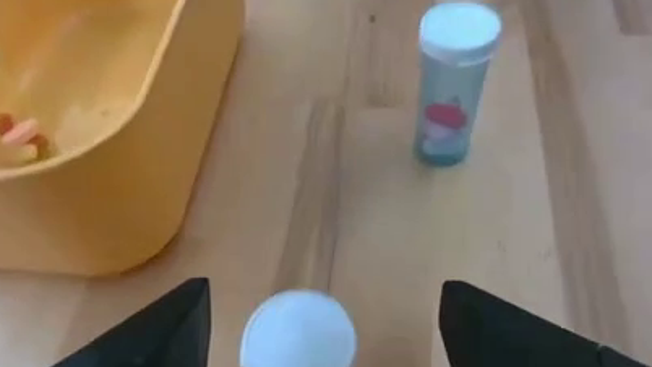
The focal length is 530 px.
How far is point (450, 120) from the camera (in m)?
0.197
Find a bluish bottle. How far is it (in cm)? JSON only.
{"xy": [454, 82], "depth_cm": 18.2}
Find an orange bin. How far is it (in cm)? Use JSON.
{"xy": [67, 107], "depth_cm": 26.6}
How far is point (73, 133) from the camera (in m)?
0.254
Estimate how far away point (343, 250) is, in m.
0.200
